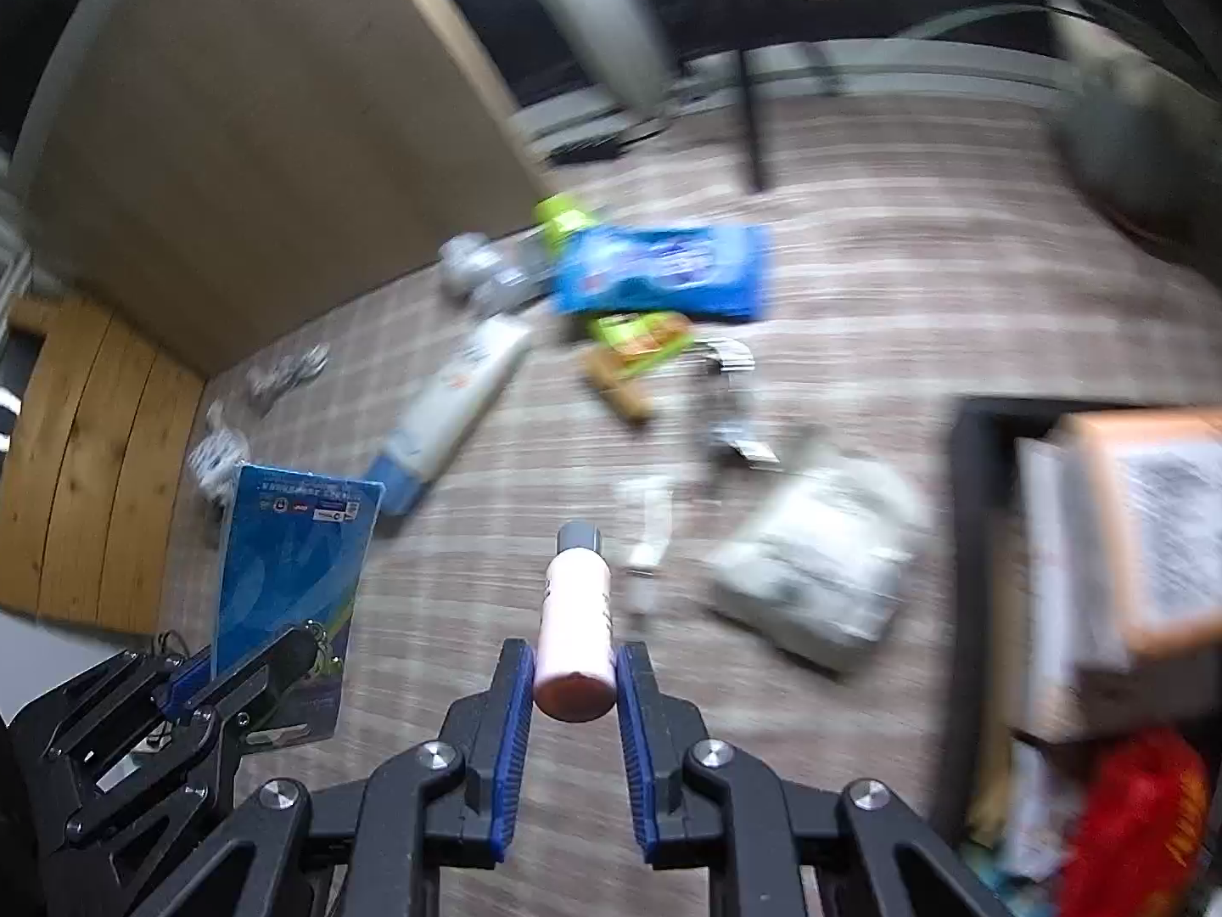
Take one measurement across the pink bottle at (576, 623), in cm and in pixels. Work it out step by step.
Actual span ≈ 1.8 cm
Edges: (540, 623), (612, 623)
Span in pixels = 612 - 540 = 72 px
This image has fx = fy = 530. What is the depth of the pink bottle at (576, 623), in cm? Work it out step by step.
Depth = focal length · actual span / span in pixels = 530 · 1.8 / 72 = 13.2 cm
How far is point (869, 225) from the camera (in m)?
0.23
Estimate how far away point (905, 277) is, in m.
0.22
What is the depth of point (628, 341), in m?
0.28
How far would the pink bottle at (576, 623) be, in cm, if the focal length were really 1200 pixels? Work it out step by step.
Depth = focal length · actual span / span in pixels = 1200 · 1.8 / 72 = 30.0 cm
